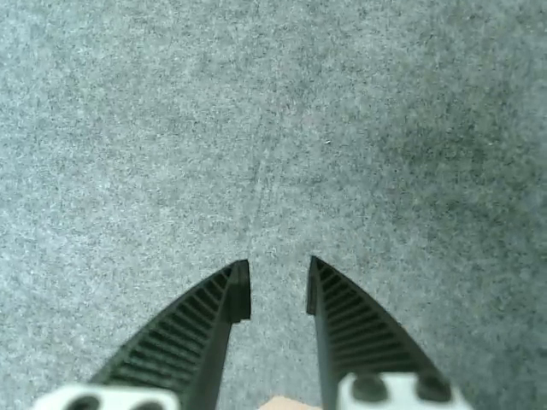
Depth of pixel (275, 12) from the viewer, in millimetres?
234 mm from the camera.

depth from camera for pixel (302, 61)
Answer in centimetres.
I'd say 23.4 cm.

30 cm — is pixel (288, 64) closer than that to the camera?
yes

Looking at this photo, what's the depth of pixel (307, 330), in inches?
The depth is 9.4 in.

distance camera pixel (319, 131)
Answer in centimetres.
The camera is 23.8 cm from pixel (319, 131).

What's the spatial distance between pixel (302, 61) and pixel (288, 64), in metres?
Estimated: 0.009 m.

